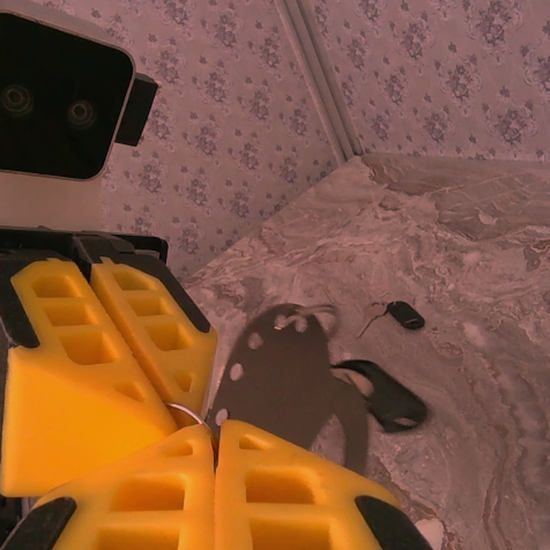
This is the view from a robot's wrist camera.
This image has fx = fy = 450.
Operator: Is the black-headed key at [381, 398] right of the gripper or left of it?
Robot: right
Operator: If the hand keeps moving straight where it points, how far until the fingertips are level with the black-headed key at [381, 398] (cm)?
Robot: 23.9
